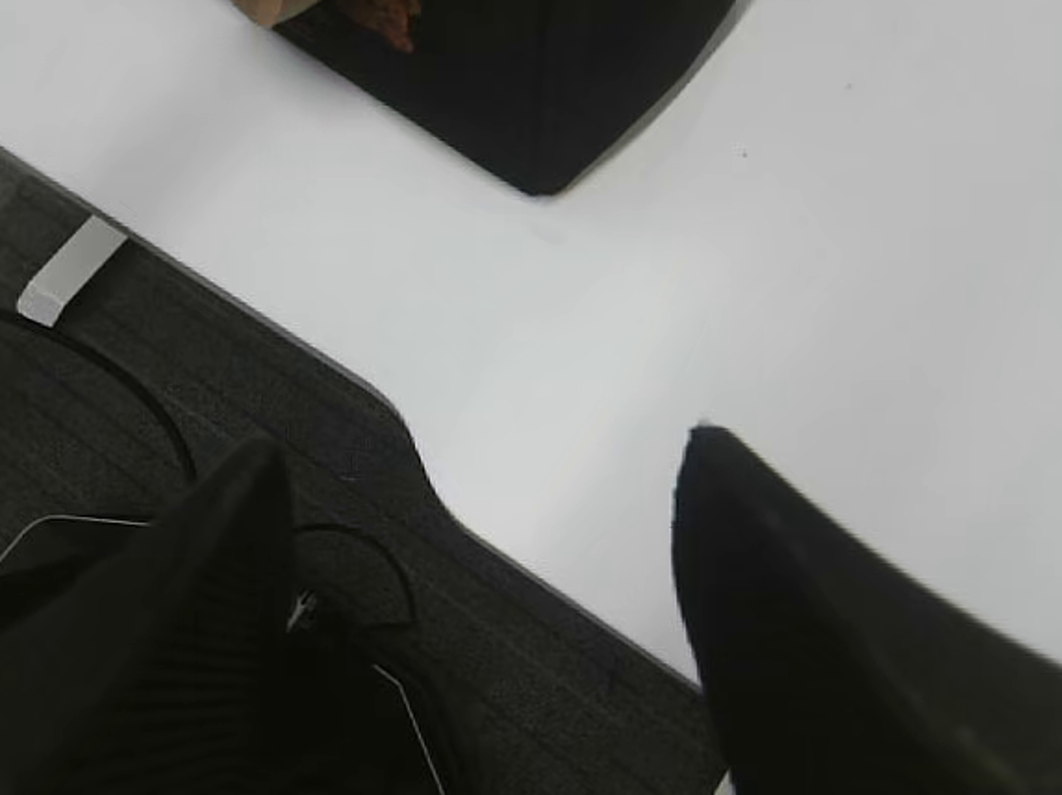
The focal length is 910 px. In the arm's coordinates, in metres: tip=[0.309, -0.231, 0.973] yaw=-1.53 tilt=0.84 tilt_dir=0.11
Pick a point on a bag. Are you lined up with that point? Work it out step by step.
Bag: pixel (525, 30)
Spot straight below the gripper: (539, 688)
Offset right in the image ~ 0.008 m
Offset up in the image ~ 0.180 m
Image right, in the arm's axes = (cos(yaw), sin(yaw)) = (cos(-1.53), sin(-1.53)) = (0.041, -0.999)
Image up, in the arm's axes = (-sin(yaw), cos(yaw)) = (0.999, 0.041)
Move = offset right * image right + offset up * image up = 0.008 * (0.041, -0.999) + 0.180 * (0.999, 0.041) = (0.180, -0.001) m
New position = tip + move = (0.309, -0.231) + (0.180, -0.001) = (0.489, -0.232) m
Distance to move = sqrt(0.180**2 + (-0.001)**2) = 0.180 m
Lined up (within 0.02 m)? 0.180 >= 0.02, so no
